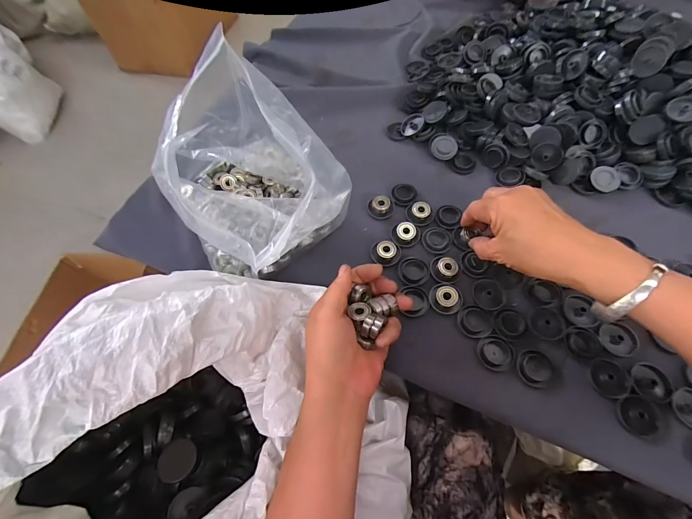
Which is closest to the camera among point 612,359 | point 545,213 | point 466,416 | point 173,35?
point 545,213

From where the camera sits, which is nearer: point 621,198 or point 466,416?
point 466,416

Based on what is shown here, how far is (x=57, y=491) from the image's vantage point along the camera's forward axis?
0.284 meters

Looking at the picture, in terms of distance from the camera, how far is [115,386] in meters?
0.218

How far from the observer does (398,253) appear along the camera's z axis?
1.244 ft

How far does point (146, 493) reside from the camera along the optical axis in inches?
11.37

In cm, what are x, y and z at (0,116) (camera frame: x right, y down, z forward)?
(-133.0, -55.1, 127.8)

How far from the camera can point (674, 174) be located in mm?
391

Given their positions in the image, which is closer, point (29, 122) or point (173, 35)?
point (29, 122)

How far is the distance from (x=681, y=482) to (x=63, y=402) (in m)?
0.463

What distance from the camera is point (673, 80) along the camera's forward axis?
406 millimetres

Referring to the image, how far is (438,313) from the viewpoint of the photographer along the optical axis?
1.121 ft

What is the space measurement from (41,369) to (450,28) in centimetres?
73.2

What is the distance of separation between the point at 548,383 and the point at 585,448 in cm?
5.5

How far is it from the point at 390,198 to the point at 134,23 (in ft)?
5.619

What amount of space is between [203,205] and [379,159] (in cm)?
23.5

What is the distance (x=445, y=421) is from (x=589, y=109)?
406 mm

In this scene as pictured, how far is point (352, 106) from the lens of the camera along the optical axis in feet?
1.601

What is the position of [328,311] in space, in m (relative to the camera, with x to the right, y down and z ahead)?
(-0.015, 0.043, 0.278)

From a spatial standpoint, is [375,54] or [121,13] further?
[121,13]

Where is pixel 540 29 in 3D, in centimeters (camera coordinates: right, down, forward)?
(27.7, -32.7, 47.2)

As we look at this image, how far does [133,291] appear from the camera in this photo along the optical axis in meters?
0.307

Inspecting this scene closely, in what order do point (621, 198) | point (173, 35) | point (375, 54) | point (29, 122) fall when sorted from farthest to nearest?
point (173, 35) > point (29, 122) > point (375, 54) > point (621, 198)
